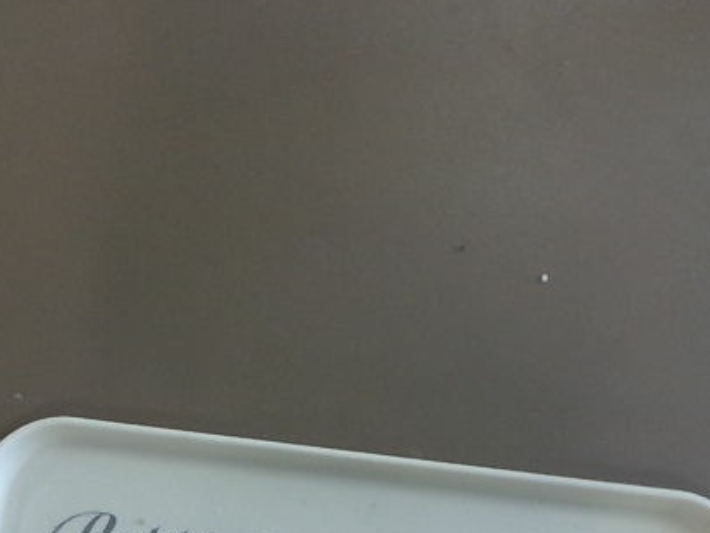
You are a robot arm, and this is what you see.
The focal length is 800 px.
[request] For this image, is the camera closer to the surface at column 524, row 0 or not, when compared with the surface at column 647, row 440? Reply YES or NO.
[reply] NO
[request] What is the distance between the camera and the surface at column 645, row 532? Report lengths in mm.
[reply] roughly 312 mm
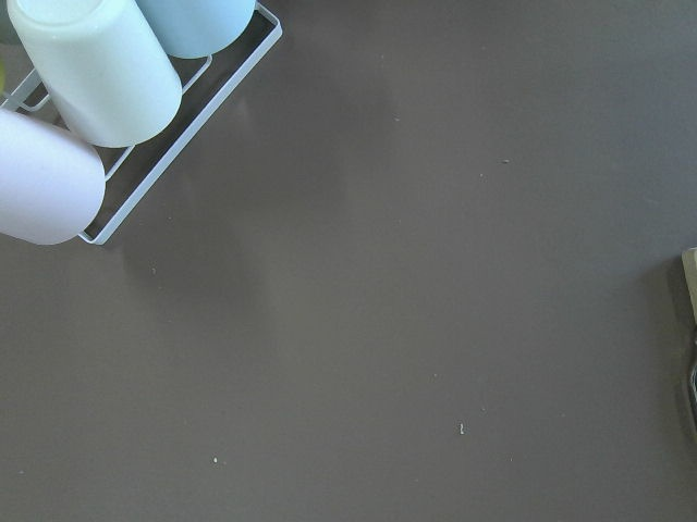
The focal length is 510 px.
[request] What is the distance between the camera and the surface at column 577, row 412? Report lengths in mm.
[reply] roughly 373 mm
